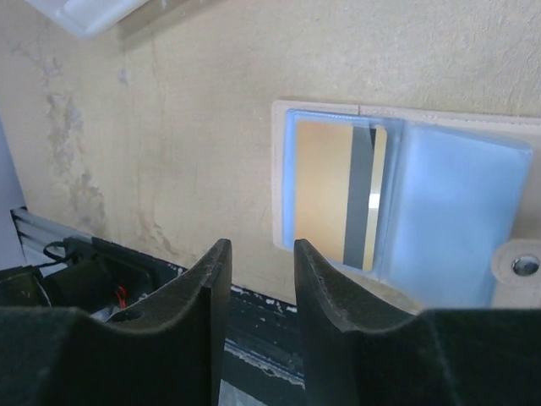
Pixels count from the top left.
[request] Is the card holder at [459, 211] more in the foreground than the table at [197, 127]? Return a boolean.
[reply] true
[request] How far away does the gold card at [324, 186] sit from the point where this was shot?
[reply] approx. 233 mm
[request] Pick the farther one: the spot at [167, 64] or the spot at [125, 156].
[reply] the spot at [125, 156]
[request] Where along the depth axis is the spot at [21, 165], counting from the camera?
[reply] approx. 537 mm
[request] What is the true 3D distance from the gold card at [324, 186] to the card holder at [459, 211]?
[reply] approx. 79 mm
